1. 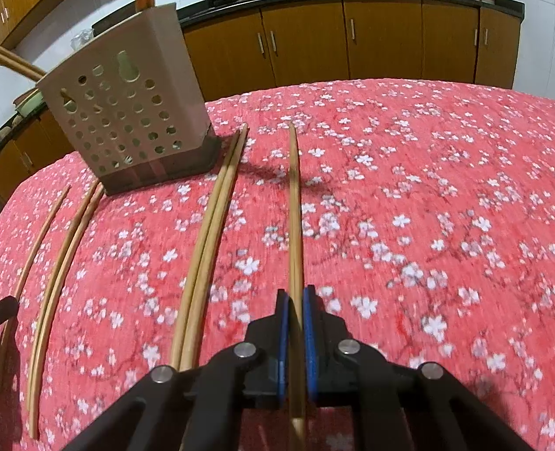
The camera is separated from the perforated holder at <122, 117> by 178 millimeters.
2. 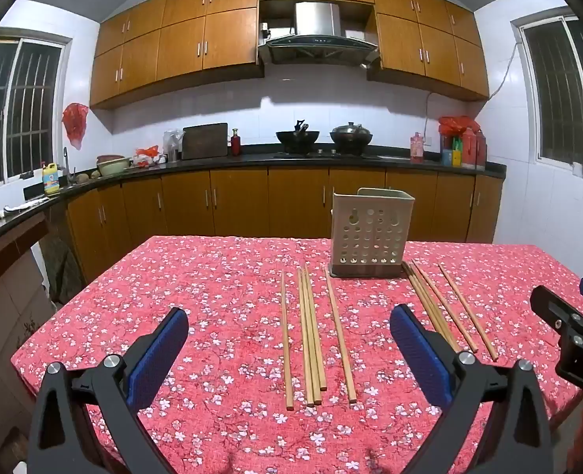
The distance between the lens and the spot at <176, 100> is 1782 millimeters.
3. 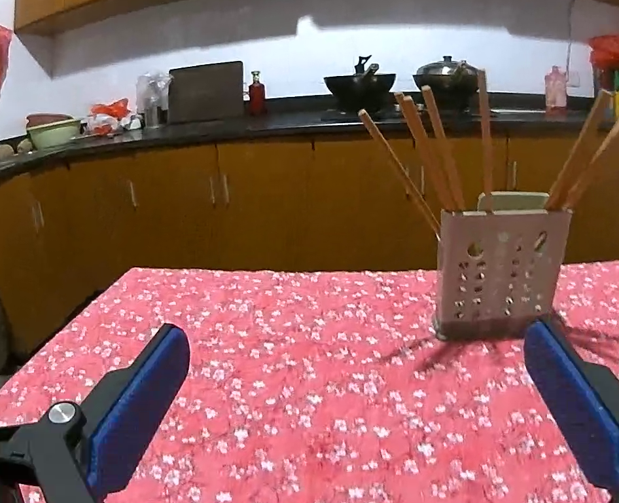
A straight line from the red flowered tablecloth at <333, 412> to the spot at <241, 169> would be 1311 millimeters long.
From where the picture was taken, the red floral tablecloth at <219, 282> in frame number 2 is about 391 millimeters away.
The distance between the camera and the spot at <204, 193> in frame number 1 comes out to 203 millimeters.
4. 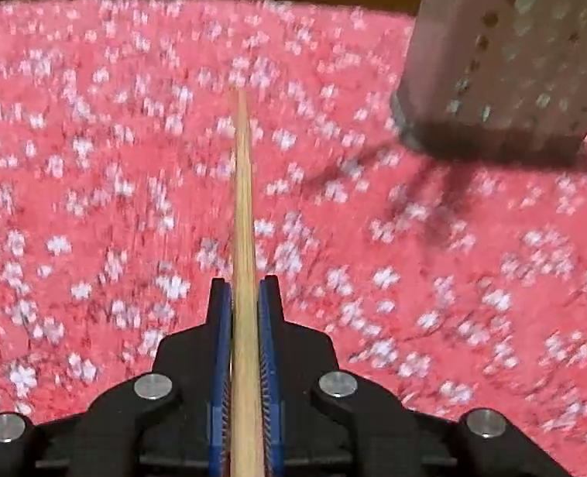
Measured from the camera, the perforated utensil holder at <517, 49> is 209 millimeters away.
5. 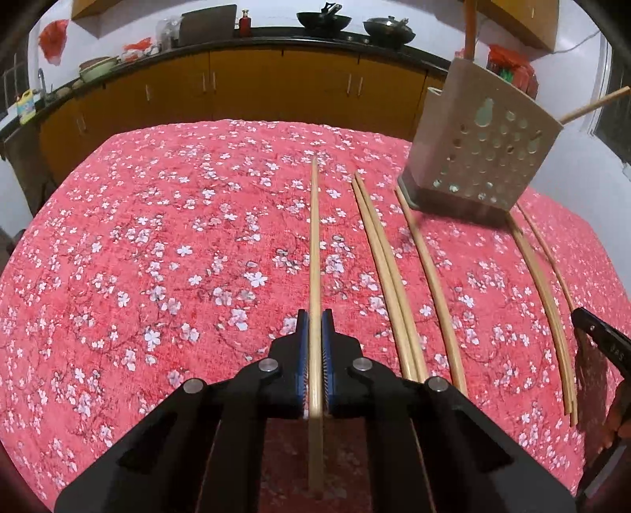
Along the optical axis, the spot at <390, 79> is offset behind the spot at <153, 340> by 866 millimeters.
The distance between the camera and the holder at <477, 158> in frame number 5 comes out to 159 millimeters.
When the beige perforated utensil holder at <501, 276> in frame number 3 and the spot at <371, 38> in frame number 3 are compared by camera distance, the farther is the spot at <371, 38> in frame number 3.
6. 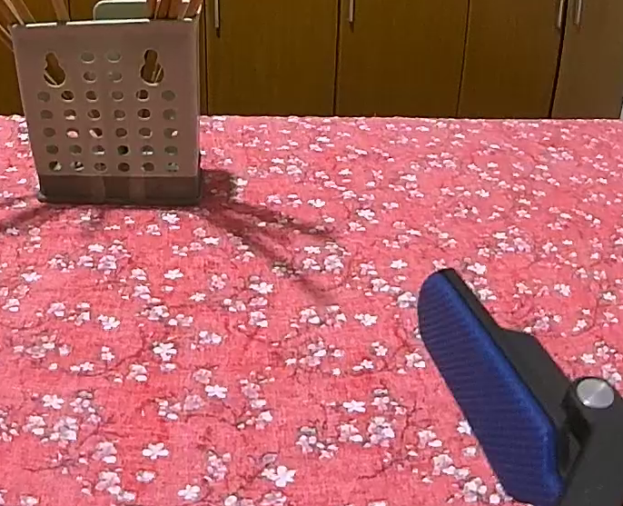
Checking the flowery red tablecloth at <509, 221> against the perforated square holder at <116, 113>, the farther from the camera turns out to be the flowery red tablecloth.
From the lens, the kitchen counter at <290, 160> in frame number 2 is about 1438 millimeters away.
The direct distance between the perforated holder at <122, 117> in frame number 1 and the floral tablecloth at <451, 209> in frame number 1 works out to 250 millimeters.
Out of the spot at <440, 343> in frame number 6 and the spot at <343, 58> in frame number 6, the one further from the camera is the spot at <343, 58> in frame number 6.
